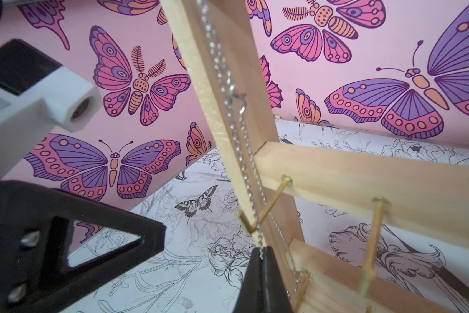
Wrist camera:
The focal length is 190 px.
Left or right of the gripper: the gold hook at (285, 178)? Right
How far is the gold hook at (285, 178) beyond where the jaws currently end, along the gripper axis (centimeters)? 1.4 cm
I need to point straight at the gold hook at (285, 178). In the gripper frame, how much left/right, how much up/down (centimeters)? 1.1 cm to the right; 3.6 cm up
